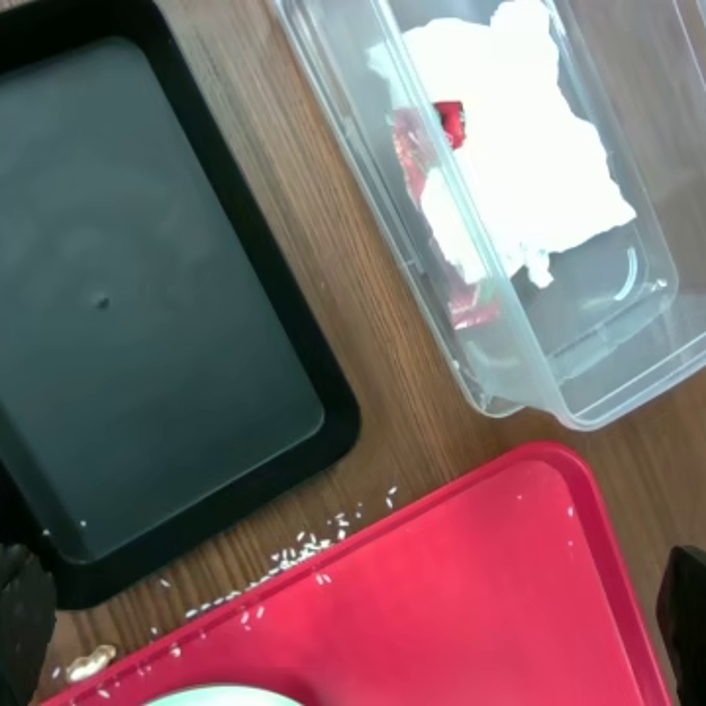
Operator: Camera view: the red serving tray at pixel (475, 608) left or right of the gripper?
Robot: Right
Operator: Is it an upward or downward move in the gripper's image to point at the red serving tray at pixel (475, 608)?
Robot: Down
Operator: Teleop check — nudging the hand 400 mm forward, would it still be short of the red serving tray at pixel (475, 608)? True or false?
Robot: False
